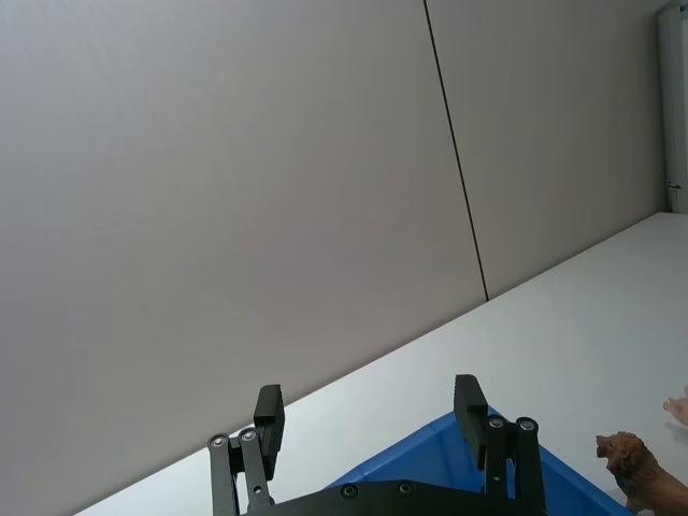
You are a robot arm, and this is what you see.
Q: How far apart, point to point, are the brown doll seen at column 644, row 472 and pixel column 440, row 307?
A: 37.2 centimetres.
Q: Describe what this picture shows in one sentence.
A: A black two-fingered gripper is held over a white surface beside a plain greyish wall, with a blue container and a brown animal figure near the bottom of the view.
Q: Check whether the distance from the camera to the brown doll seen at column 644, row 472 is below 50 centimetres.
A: Yes.
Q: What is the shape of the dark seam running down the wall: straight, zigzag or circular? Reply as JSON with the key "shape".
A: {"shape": "straight"}
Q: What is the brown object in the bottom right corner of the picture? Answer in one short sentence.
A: It is a toy animal figure that looks like a lion.
